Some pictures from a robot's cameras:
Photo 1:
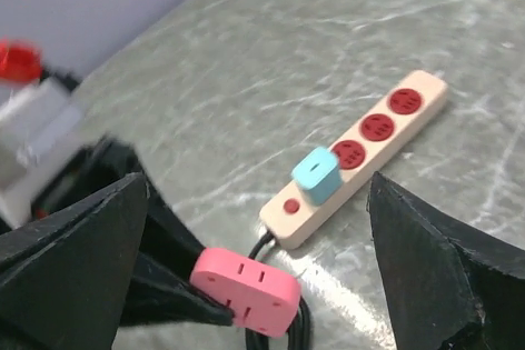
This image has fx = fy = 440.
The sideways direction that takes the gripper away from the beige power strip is left.
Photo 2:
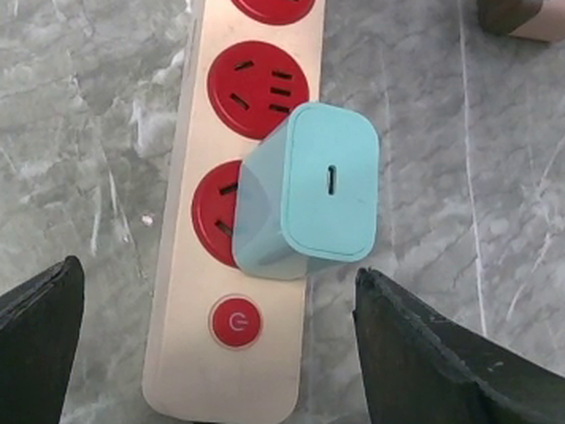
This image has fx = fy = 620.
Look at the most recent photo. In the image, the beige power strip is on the left.
